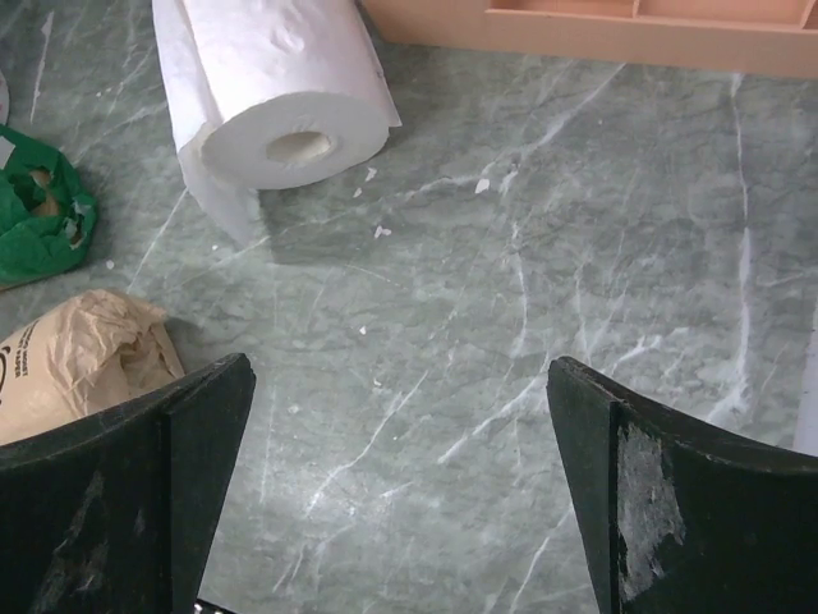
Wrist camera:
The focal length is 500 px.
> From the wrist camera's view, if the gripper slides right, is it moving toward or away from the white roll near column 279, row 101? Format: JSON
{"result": "away from"}
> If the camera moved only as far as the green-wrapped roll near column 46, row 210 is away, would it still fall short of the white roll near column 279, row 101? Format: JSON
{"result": "no"}
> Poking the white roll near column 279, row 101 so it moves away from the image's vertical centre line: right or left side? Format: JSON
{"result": "right"}
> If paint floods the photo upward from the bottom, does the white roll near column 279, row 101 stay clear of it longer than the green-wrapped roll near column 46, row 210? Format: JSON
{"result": "yes"}
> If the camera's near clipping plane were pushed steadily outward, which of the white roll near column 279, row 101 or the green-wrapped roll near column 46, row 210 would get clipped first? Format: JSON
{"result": "the white roll"}
